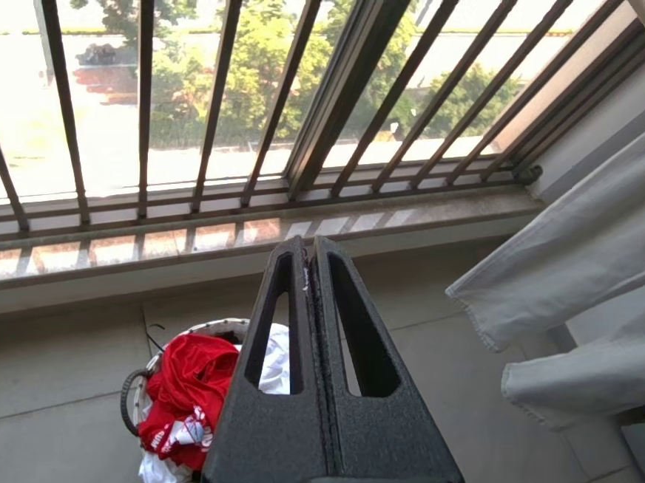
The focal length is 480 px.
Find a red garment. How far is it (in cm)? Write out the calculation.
Pixel: (186, 388)
Endpoints: (164, 458), (204, 336)
Span in the image = sqrt((204 - 164)**2 + (458 - 336)**2) = 128 px
Real span ~ 26.4 cm
Depth = focal length * real span / span in the image = 480 * 26.4 / 128 = 99.0 cm
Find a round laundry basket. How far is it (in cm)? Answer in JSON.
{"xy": [232, 327], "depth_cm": 110.2}
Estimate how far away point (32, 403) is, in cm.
126.7
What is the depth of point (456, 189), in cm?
151.3
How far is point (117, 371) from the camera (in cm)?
134.6
